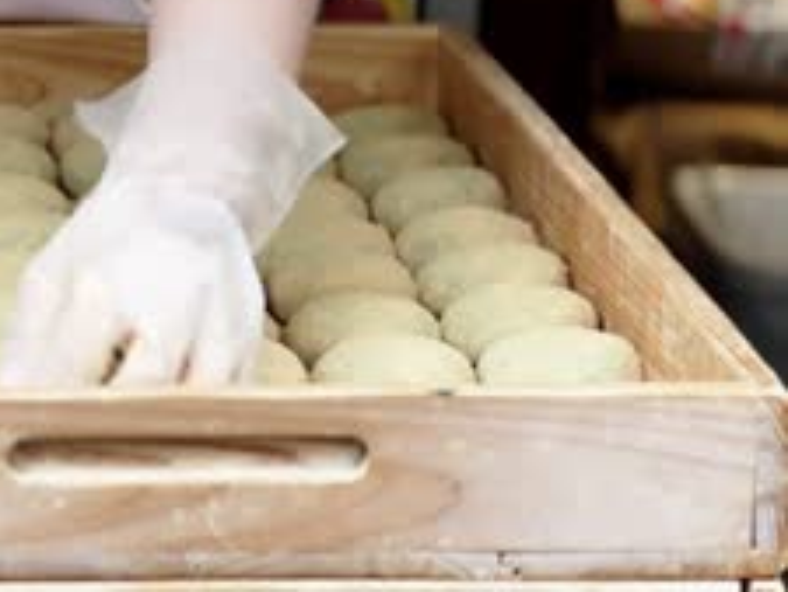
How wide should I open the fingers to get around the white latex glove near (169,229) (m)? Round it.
0.1

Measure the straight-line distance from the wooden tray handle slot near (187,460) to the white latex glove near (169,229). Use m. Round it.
0.1

